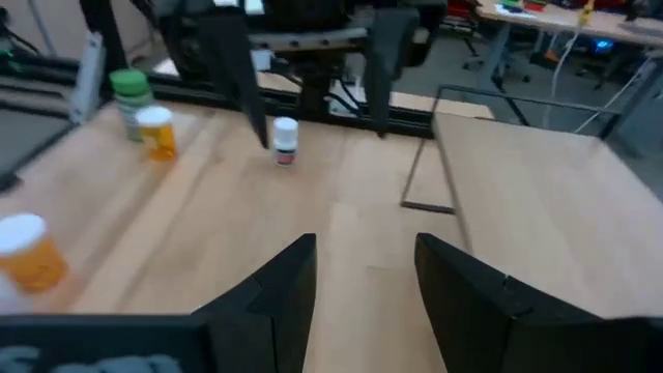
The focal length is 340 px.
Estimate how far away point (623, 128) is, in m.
2.639
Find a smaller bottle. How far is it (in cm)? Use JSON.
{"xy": [286, 125], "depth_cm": 47.2}
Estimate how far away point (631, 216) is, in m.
0.282
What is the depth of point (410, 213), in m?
0.465
